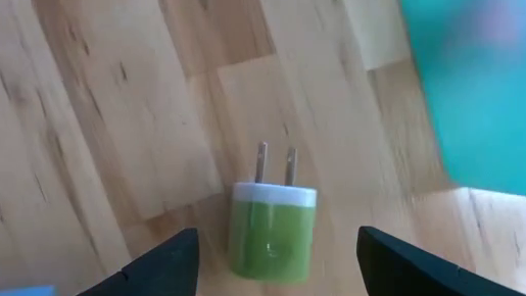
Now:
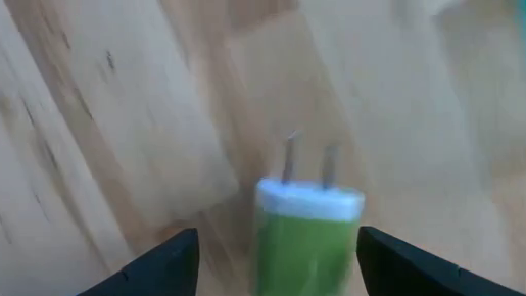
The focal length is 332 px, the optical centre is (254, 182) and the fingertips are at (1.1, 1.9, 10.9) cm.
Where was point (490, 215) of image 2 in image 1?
[404, 216]
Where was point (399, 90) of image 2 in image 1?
[343, 119]
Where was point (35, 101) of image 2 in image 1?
[49, 94]
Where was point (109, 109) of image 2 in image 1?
[118, 110]
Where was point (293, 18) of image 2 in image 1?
[272, 59]
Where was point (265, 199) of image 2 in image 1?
[242, 193]
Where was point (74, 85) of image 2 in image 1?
[88, 85]
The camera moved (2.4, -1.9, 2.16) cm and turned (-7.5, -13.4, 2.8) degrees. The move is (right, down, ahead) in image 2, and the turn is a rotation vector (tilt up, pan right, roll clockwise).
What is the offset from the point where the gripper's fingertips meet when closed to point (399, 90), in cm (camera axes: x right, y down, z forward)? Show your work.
Match in image 1: (343, 119)
Lens distortion: small
Without the rotation = (343, 119) rotated by (7.5, 13.4, -2.8) degrees = (434, 57)
Shift in x = 434 − 399 = 35 px
Pixels from centre = 434 − 254 = 180 px
Depth = (focal length × move right − pixels from centre × move ahead) ÷ shift = (332 × 2.4 − 180 × 2.16) ÷ 35 = (796.8 − 388.8) ÷ 35 = 408 ÷ 35 = 11.7 cm
Right of the camera = (x − centre x) × depth ÷ focal length = (399 − 254) × 11.7 ÷ 332 = 5.1 cm
Down from the camera = (y − centre y) × depth ÷ focal length = (90 − 182) × 11.7 ÷ 332 = -3.2 cm
From the fingertips = (right, down, depth) − fingertips = (5.1, -3.2, 11.7) − (1.1, 1.9, 10.9) = (4.0, -5.1, 0.8) cm
Would closing now pinch that exact spot? no
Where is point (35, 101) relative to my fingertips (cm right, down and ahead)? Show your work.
Match in image 1: (49, 94)
Lens distortion: small
Without the rotation = (49, 94) rotated by (7.5, 13.4, -2.8) degrees = (134, 66)
Shift in x = 134 − 35 = 99 px
Pixels from centre = 134 − 254 = -120 px
Depth = (focal length × move right − pixels from centre × move ahead) ÷ shift = (332 × 2.4 − (-120) × 2.16) ÷ 99 = (796.8 − (-259.2)) ÷ 99 = 1056 ÷ 99 = 10.7 cm
Right of the camera = (x − centre x) × depth ÷ focal length = (35 − 254) × 10.7 ÷ 332 = -7.1 cm
Down from the camera = (y − centre y) × depth ÷ focal length = (101 − 182) × 10.7 ÷ 332 = -2.6 cm
From the fingertips = (right, down, depth) − fingertips = (-7.1, -2.6, 10.7) − (1.1, 1.9, 10.9) = (-8.2, -4.5, -0.2) cm
Would closing now pinch that exact spot? no
